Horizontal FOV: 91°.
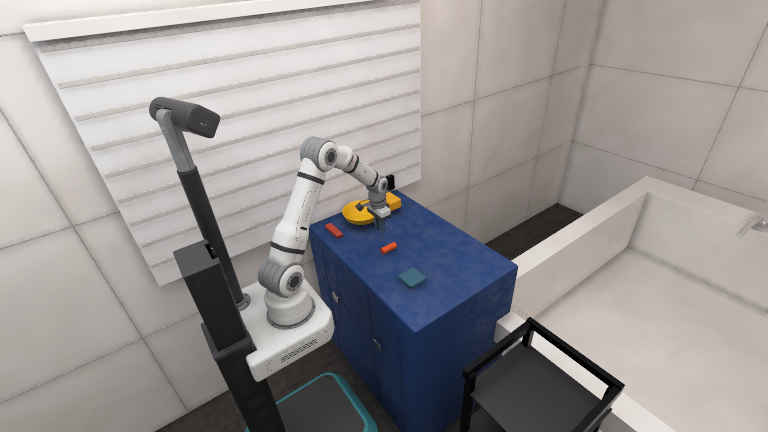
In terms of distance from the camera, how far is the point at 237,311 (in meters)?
1.091

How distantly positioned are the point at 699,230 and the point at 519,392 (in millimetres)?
1704

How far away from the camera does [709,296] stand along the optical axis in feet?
7.126

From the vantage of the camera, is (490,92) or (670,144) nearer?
(490,92)

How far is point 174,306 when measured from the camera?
5.566ft

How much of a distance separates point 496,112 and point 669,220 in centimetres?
121.9

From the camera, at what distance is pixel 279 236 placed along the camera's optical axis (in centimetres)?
114.9

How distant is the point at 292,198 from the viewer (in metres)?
1.167

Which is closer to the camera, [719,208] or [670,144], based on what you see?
[719,208]

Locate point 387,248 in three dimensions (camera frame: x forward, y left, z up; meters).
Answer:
(1.652, -0.015, -0.141)

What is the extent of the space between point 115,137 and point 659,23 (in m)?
2.983

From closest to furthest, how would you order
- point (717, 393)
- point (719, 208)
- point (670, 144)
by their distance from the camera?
point (717, 393)
point (719, 208)
point (670, 144)

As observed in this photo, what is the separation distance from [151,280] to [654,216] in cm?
275.8

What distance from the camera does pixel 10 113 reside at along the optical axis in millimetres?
1125

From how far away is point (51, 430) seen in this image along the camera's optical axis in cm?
161.0

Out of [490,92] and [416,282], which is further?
[490,92]

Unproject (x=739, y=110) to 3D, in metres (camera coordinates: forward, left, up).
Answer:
(2.214, -2.065, 0.613)

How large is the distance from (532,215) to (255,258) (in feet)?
7.901

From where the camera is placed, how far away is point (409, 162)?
209.5 centimetres

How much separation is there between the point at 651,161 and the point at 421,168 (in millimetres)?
1736

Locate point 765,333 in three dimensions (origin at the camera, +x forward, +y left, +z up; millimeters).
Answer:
(1949, -1950, -601)

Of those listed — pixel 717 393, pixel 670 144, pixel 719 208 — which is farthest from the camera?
pixel 670 144

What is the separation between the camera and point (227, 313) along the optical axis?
3.517 ft
